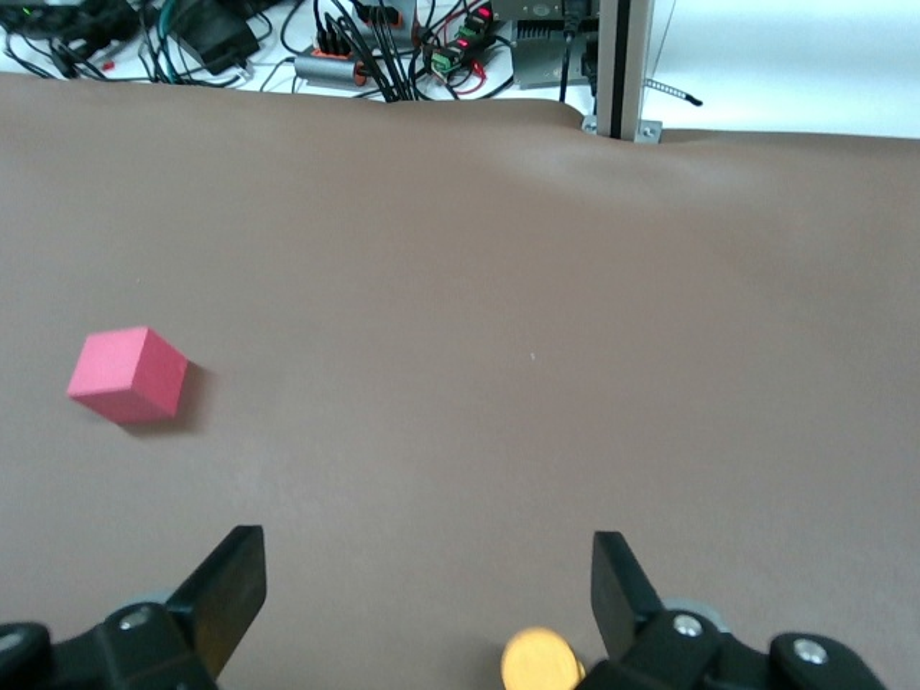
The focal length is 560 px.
Question: What's the move from fingertips to the button, per gripper axis? Measure in centimeters. No need to be exact.
Answer: Right: 5cm, down: 11cm, forward: 11cm.

